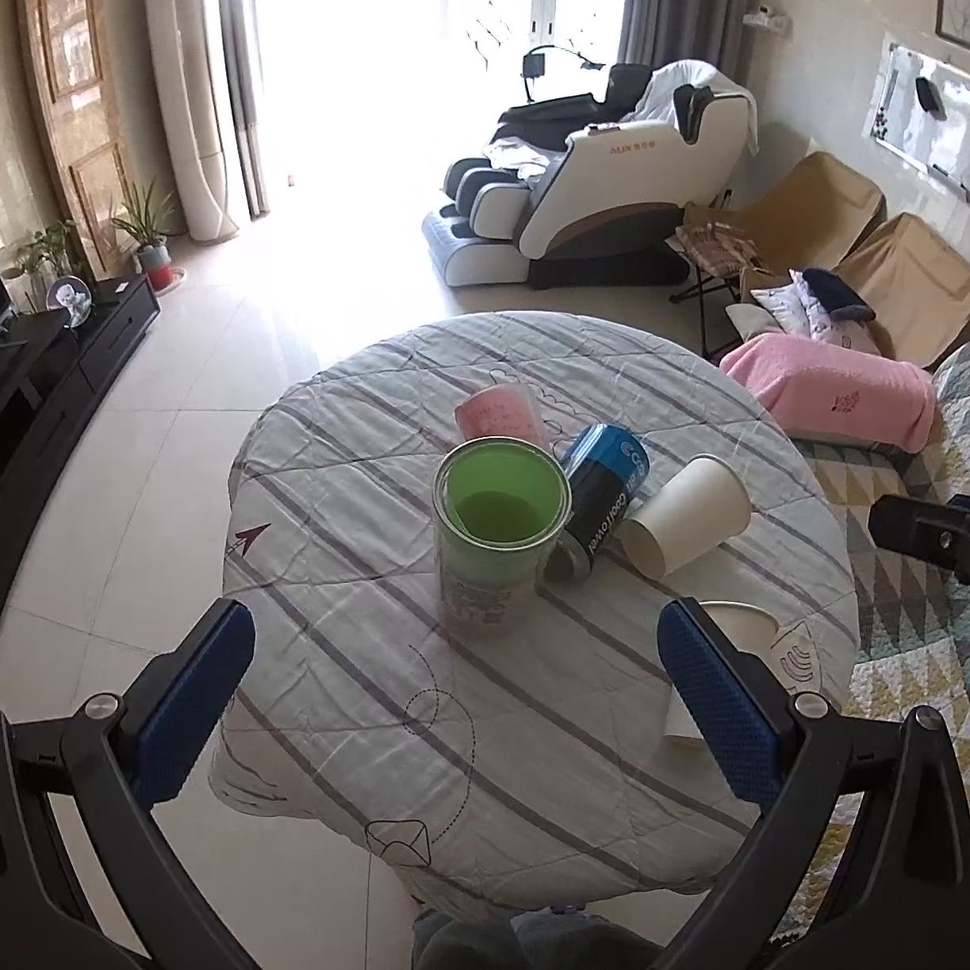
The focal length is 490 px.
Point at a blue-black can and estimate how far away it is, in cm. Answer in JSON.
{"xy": [606, 463], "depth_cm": 33.9}
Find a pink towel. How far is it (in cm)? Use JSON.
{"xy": [822, 392], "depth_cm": 78.8}
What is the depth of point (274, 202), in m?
2.463
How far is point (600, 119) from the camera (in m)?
1.755
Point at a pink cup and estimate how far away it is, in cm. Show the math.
Location: (504, 409)
Edge pixels: (457, 407), (541, 417)
Apparent size = sqrt((541 - 457)**2 + (417 - 407)**2) = 85 px
Physical size ~ 6.7 cm
Depth = focal length * physical size / apparent size = 490 * 6.7 / 85 = 38.6 cm
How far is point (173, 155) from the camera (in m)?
1.841
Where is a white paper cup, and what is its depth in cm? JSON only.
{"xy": [699, 509], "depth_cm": 31.9}
